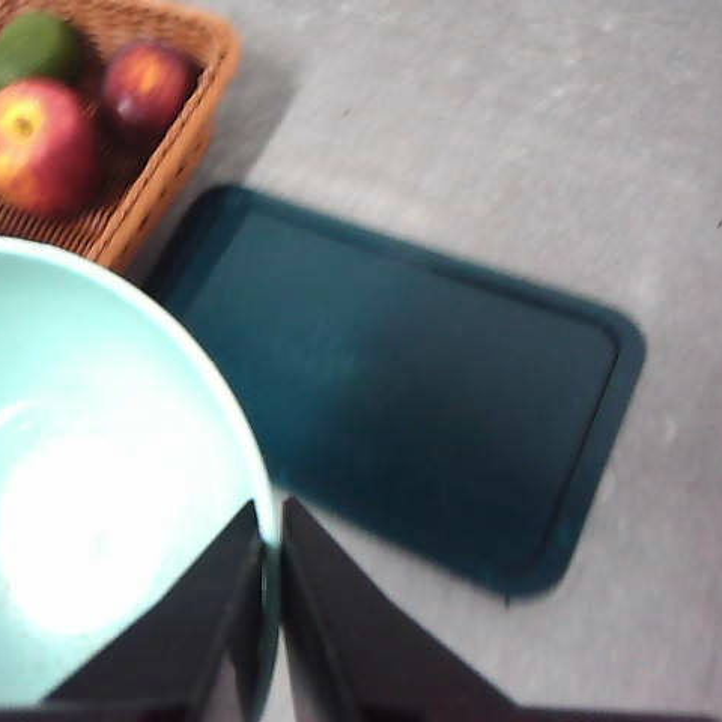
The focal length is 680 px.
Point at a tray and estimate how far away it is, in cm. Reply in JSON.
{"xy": [423, 378], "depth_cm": 36.3}
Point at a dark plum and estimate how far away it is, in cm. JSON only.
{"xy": [145, 83], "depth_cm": 38.5}
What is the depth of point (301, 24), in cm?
47.5
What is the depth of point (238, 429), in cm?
10.8
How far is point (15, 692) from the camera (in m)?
0.144
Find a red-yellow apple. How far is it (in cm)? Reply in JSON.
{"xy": [33, 143], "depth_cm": 37.6}
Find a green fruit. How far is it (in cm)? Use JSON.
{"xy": [29, 50], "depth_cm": 41.2}
